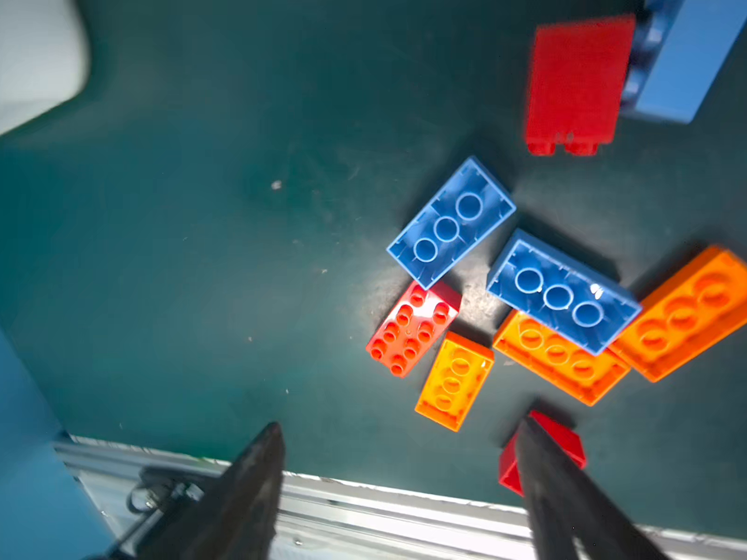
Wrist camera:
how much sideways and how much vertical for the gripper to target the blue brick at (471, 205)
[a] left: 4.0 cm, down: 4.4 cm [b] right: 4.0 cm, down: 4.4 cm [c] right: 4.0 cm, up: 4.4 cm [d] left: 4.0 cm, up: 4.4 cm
[c]
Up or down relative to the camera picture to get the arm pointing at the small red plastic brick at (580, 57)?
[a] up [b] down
[a]
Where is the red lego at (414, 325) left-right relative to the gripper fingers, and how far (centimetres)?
right: 1.4 cm
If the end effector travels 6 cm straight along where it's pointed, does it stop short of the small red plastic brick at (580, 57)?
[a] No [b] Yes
[b]
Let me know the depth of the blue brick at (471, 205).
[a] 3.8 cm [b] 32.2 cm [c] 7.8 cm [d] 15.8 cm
[d]
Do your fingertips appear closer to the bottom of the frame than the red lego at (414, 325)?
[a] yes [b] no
[a]
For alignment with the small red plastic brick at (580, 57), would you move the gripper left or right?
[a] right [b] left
[a]
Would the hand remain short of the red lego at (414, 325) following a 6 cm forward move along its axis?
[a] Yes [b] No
[a]
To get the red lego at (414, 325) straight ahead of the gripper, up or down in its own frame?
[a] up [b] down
[b]
